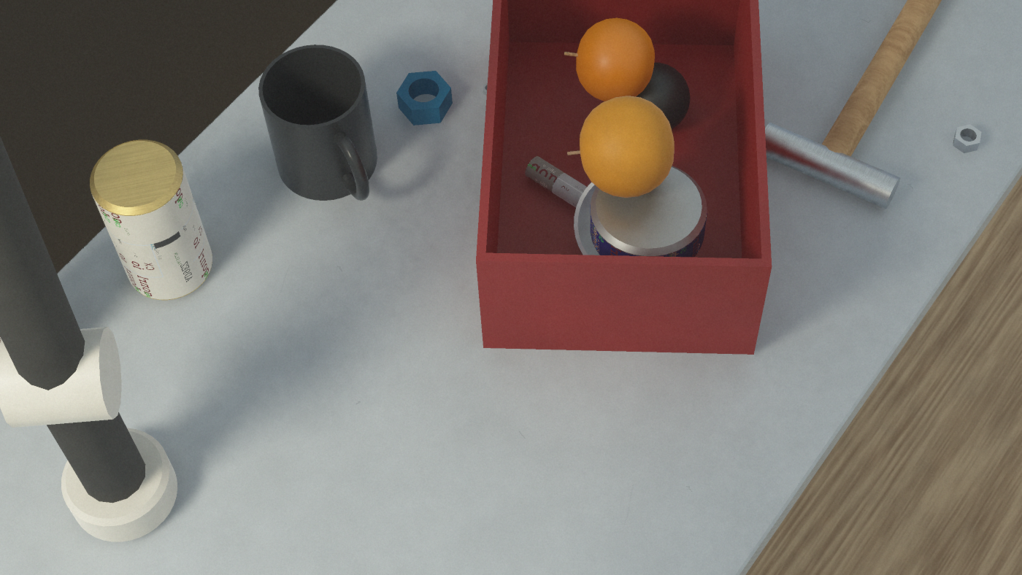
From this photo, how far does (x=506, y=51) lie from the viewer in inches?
51.63

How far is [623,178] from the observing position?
112.6 cm

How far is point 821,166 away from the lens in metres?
1.245

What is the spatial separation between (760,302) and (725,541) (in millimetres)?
167

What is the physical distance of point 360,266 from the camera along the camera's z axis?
1.235 meters

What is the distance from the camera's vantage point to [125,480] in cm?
108.2

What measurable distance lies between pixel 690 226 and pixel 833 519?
853 millimetres

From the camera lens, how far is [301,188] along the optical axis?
126.1 cm

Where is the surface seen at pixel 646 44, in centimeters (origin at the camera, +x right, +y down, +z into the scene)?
(10.2, -18.3, 121.0)

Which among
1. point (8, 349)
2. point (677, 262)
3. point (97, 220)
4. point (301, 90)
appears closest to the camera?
point (8, 349)

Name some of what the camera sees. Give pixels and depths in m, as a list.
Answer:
- hammer (856,118): 1.265 m

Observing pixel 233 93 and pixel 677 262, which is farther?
pixel 233 93

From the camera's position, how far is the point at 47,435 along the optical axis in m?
1.165

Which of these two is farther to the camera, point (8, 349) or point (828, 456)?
point (828, 456)

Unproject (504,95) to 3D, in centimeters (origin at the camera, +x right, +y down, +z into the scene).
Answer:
(-0.6, -15.4, 128.2)

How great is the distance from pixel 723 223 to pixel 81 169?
794mm

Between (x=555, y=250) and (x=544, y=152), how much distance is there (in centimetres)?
9.5

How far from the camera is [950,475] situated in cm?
193.2
